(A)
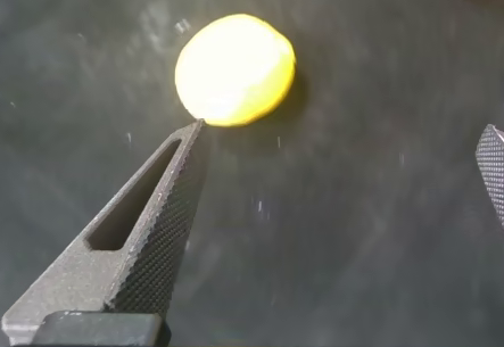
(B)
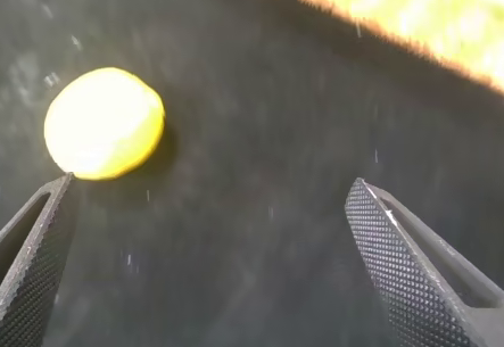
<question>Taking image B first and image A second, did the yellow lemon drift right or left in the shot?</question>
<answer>right</answer>
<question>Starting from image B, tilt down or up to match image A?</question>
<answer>down</answer>
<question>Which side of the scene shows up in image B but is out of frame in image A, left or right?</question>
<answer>right</answer>
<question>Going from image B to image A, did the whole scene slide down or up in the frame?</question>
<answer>up</answer>
